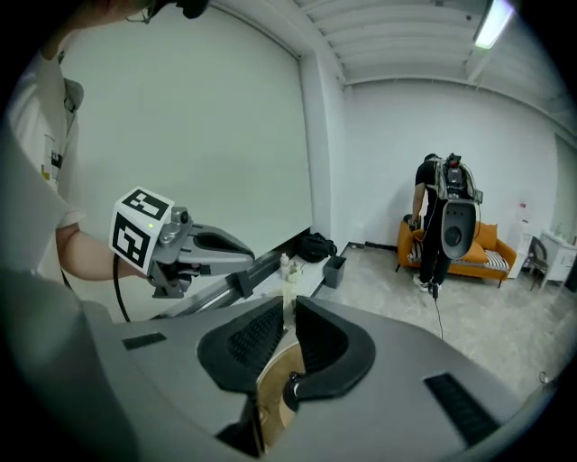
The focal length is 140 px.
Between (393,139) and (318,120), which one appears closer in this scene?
(318,120)

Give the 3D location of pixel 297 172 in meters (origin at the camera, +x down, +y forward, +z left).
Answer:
(-0.510, 1.161, -0.069)

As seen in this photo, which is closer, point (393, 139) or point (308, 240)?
point (308, 240)

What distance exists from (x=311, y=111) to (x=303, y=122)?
5.63 inches

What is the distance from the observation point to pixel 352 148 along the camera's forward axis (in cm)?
191.4

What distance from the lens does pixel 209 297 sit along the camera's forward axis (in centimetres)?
83.7

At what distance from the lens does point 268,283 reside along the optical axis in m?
1.072

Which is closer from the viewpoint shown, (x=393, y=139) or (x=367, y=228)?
(x=393, y=139)

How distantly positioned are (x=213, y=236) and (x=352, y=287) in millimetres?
1662

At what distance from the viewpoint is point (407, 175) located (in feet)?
5.254

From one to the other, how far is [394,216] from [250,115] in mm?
2345

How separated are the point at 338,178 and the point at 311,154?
1.368 ft

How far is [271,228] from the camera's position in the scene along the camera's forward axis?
3.227ft

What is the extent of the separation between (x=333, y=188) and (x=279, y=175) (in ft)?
1.986

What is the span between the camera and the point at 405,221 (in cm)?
174.7

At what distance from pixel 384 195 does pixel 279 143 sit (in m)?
1.868

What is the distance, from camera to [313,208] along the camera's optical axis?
143.5 centimetres

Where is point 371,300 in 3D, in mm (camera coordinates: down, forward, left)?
(745, 1224, -866)

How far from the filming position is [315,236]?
1.417m

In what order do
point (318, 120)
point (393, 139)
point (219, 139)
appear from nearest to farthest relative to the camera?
point (219, 139)
point (318, 120)
point (393, 139)

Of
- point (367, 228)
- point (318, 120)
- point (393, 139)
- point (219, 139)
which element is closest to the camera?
point (219, 139)

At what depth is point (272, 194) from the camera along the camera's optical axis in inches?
37.50

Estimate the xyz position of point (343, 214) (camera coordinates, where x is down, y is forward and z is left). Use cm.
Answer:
(-21.1, 177.0, -72.9)
